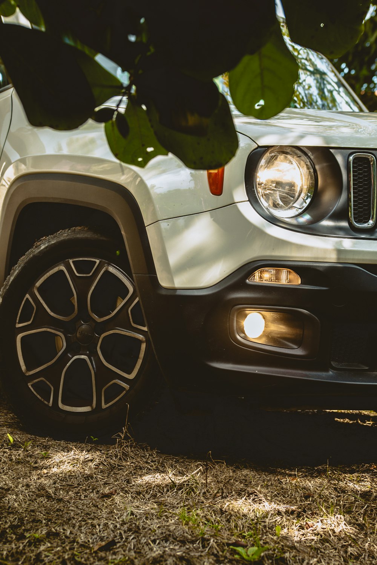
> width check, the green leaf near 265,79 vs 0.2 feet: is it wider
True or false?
True
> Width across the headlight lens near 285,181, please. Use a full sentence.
Measured across, the headlight lens near 285,181 comes to 0.6 feet.
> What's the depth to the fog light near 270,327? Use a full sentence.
Judging by eye, the fog light near 270,327 is 5.6 feet from the camera.
